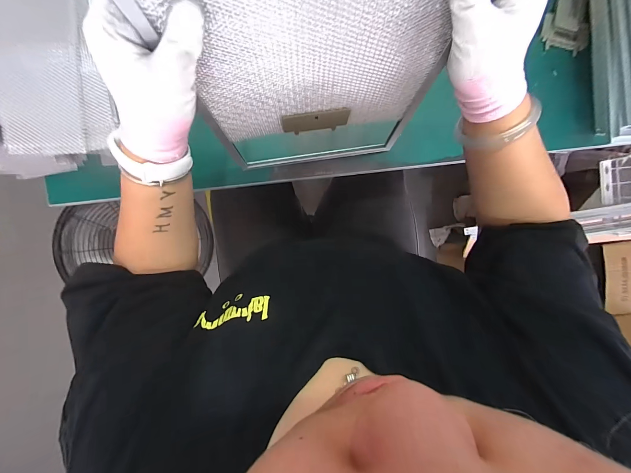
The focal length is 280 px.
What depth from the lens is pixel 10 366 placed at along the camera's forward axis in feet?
4.741

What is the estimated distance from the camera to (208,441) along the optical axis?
0.195 m

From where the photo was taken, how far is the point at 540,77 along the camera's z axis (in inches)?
19.36

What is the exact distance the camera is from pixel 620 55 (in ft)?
1.348

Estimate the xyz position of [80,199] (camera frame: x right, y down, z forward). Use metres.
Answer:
(-0.428, -0.068, 0.503)

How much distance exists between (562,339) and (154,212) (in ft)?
1.264

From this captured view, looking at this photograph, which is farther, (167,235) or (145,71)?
(167,235)

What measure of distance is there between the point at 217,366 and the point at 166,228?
15.9 centimetres

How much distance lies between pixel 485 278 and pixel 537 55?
459 mm

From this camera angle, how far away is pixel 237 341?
25.8 centimetres

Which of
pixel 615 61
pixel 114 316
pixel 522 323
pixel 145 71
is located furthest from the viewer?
pixel 615 61

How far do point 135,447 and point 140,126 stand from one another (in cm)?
24.2

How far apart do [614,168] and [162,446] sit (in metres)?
1.051

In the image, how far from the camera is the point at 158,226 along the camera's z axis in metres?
0.298

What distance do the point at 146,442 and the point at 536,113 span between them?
430mm

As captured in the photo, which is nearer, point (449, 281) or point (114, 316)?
point (114, 316)

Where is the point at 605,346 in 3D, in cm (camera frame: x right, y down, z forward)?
(21.8, 8.3, 20.8)

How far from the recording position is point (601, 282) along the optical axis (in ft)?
2.953

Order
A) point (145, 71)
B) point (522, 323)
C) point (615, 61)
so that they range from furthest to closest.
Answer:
point (615, 61)
point (522, 323)
point (145, 71)

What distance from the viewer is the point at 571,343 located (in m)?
0.216

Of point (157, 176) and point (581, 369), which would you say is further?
point (157, 176)

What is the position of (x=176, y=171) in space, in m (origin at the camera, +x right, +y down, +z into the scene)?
(-0.135, -0.064, 0.269)

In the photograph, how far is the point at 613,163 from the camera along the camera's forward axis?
2.265 ft
